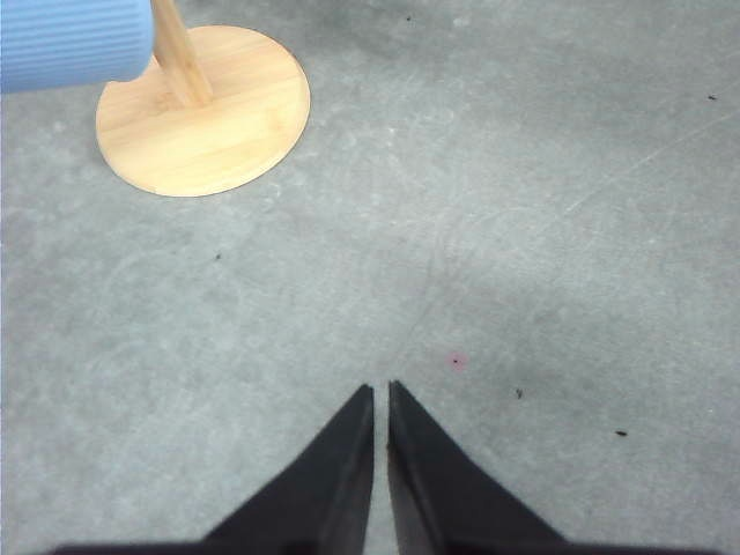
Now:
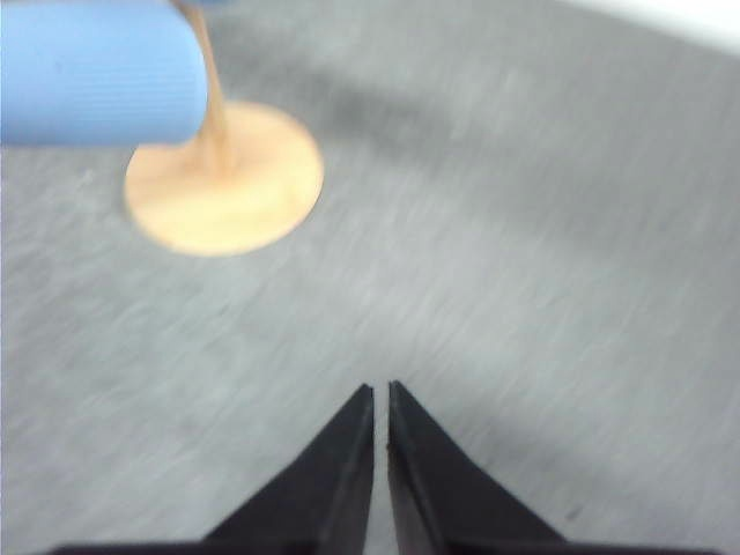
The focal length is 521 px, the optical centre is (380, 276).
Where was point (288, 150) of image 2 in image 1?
[268, 70]
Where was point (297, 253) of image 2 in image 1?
[292, 185]
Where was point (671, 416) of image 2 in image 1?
[724, 317]
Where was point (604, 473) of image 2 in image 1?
[652, 386]
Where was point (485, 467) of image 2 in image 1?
[518, 392]
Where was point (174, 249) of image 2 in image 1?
[158, 195]
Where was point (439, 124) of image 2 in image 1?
[436, 18]
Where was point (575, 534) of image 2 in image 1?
[624, 454]
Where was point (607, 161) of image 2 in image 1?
[633, 37]
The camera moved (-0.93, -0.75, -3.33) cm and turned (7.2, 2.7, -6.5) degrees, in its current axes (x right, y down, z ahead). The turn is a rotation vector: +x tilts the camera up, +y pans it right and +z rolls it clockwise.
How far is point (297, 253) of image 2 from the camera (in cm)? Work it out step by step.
Same point in image 1: (292, 185)
Lens distortion: small
Without the rotation = (292, 185) rotated by (-7.2, -2.7, 6.5) degrees = (275, 240)
Disparity in x = 275 - 297 = -22 px
Pixels from centre = 275 - 380 = -105 px
Depth = (focal length × move right - pixels from centre × move ahead) / disparity = (521 × (-0.93) - (-105) × (-3.33)) / (-22) = (-484.53 - 349.65) / (-22) = -834.18 / (-22) = 37.9 cm
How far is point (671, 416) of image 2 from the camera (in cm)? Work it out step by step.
Same point in image 1: (724, 317)
Lens distortion: small
Without the rotation = (724, 317) rotated by (-7.2, -2.7, 6.5) degrees = (687, 419)
Disparity in x = 687 - 671 = 16 px
Pixels from centre = 687 - 380 = 307 px
Depth = (focal length × move right - pixels from centre × move ahead) / disparity = (521 × (-0.93) - 307 × (-3.33)) / 16 = (-484.53 - (-1022.31)) / 16 = 537.78 / 16 = 33.6 cm
